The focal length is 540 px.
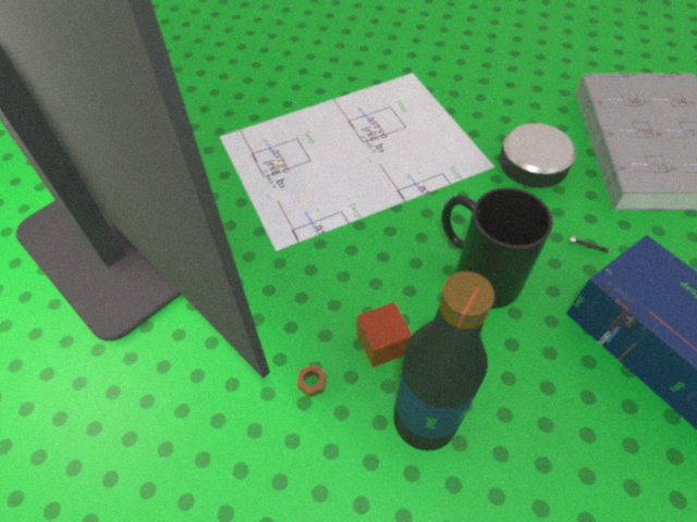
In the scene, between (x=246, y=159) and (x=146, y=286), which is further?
(x=246, y=159)

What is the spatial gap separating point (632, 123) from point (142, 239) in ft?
1.963

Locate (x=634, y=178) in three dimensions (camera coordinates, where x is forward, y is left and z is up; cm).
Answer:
(64.0, -32.9, 9.5)

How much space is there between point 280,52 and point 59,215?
407 millimetres

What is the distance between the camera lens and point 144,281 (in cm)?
59.0

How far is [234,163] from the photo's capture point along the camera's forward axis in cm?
70.2

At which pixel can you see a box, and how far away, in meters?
(693, 348), 0.479 meters

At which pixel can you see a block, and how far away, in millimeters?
[382, 334], 519 millimeters

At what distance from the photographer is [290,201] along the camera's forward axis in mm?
665

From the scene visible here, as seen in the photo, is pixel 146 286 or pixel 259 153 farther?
pixel 259 153

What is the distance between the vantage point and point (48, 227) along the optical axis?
24.91 inches

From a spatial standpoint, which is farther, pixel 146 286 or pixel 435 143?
pixel 435 143

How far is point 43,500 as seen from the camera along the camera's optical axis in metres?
0.474

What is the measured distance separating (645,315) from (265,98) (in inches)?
21.71

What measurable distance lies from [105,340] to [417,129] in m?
0.466

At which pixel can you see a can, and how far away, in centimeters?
(536, 156), 65.7 centimeters

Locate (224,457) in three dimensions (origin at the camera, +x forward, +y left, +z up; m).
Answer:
(0.495, 0.114, -0.180)

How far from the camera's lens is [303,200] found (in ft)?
2.185

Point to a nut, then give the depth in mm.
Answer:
(307,373), 531 mm

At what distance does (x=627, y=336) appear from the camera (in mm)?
518

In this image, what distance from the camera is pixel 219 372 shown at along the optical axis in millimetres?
541
